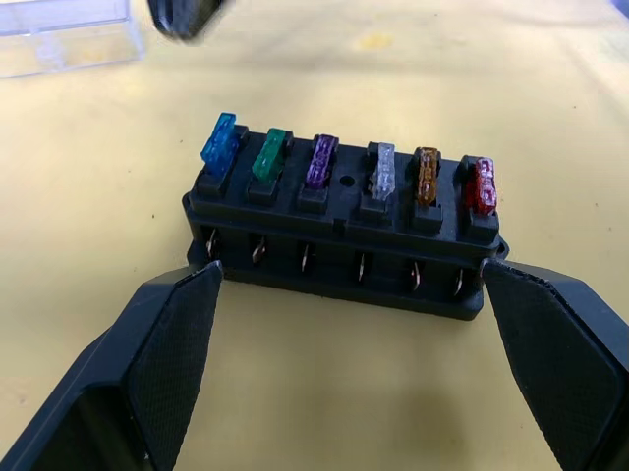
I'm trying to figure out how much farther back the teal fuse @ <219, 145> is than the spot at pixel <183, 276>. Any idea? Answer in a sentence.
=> The offset in depth of the teal fuse @ <219, 145> relative to the spot at pixel <183, 276> is 0.031m.
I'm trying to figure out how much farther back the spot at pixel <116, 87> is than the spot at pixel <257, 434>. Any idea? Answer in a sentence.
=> The offset in depth of the spot at pixel <116, 87> relative to the spot at pixel <257, 434> is 0.096m.
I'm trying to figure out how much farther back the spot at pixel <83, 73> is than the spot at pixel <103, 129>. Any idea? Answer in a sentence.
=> The offset in depth of the spot at pixel <83, 73> relative to the spot at pixel <103, 129> is 0.027m.
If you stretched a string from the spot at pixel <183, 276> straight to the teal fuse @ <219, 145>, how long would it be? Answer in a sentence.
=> The distance of the spot at pixel <183, 276> from the teal fuse @ <219, 145> is about 0.048m.
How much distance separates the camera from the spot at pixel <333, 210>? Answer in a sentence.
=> The scene depth at the spot at pixel <333, 210> is 0.112m.
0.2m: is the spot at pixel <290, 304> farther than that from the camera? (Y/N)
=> N
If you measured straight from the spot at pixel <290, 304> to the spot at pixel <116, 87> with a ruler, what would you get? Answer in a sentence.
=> The spot at pixel <290, 304> and the spot at pixel <116, 87> are 0.149m apart.
